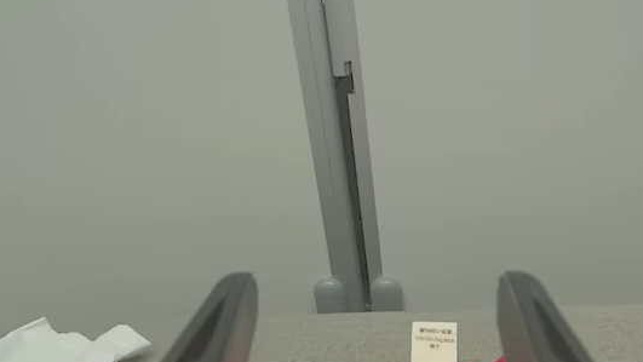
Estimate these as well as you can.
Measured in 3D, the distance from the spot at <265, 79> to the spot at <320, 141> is 3.5 in.
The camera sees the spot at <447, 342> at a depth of 13.1 in.
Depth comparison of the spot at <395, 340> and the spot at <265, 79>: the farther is the spot at <265, 79>.
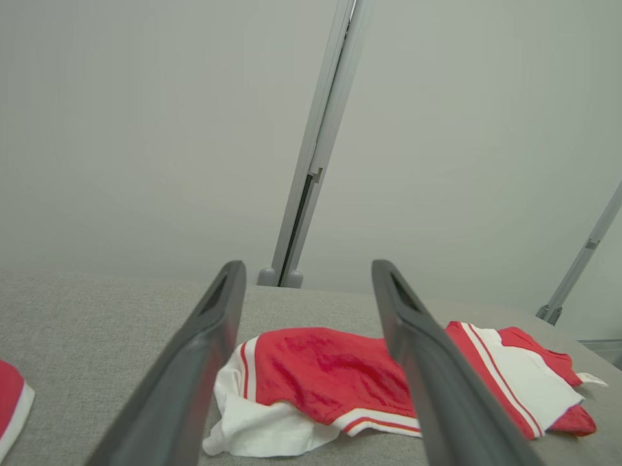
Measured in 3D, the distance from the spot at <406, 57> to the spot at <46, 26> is 25.4 in.
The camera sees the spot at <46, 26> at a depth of 19.4 in.
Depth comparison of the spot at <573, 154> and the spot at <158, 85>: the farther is the spot at <573, 154>.
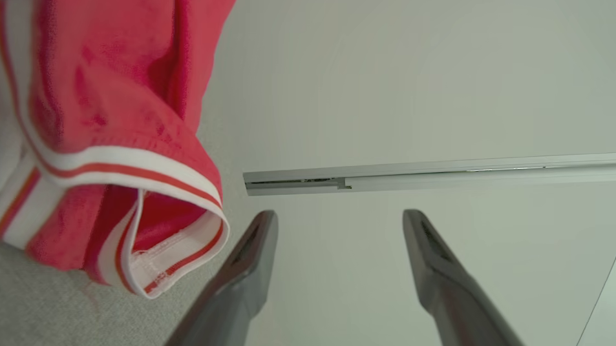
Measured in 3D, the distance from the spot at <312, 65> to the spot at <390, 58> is 6.2 in.
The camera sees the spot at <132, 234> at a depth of 5.6 in.
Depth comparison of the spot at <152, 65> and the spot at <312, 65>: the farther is the spot at <312, 65>.
